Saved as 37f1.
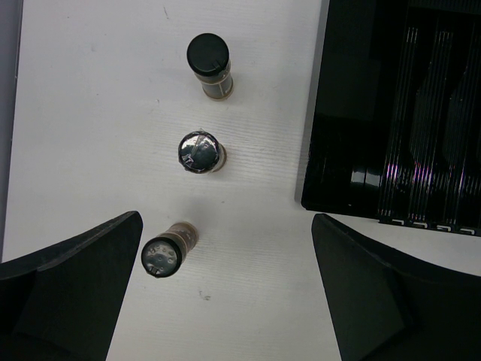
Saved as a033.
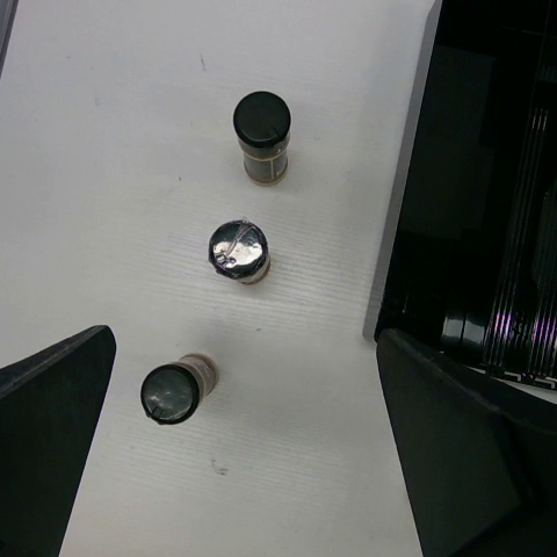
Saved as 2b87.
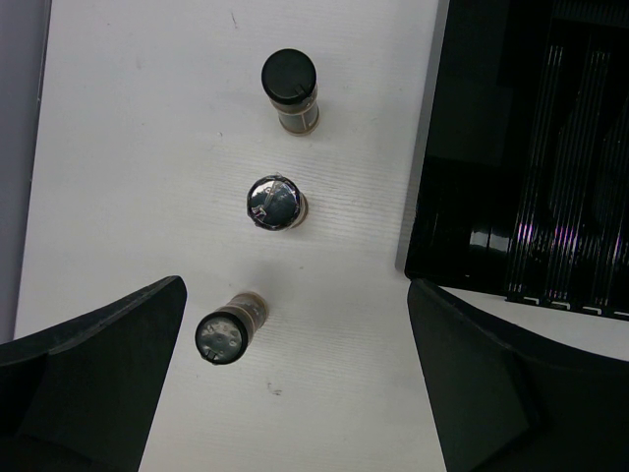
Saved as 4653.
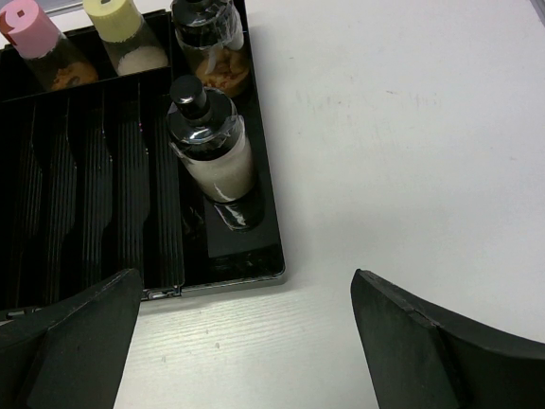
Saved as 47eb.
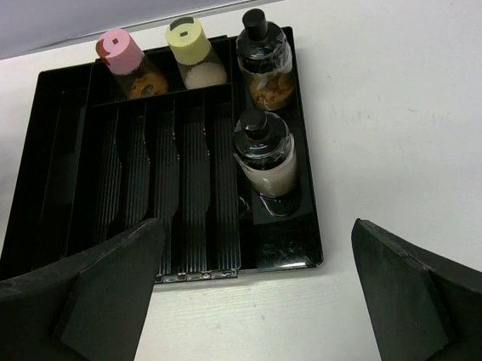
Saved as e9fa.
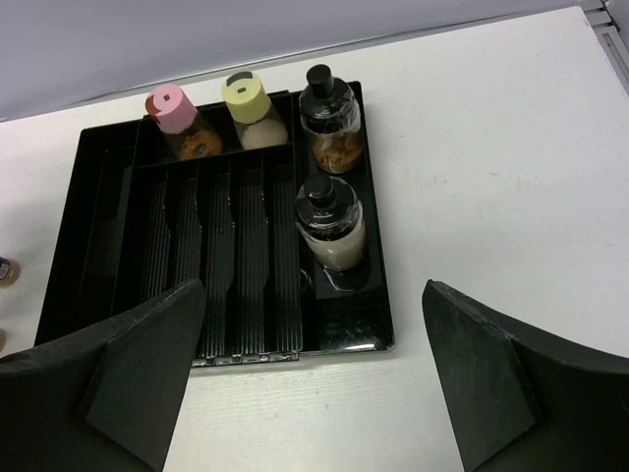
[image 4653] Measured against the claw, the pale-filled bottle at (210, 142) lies left.
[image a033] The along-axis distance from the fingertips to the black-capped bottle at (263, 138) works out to 0.199 m.
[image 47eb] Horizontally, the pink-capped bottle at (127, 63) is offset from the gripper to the left.
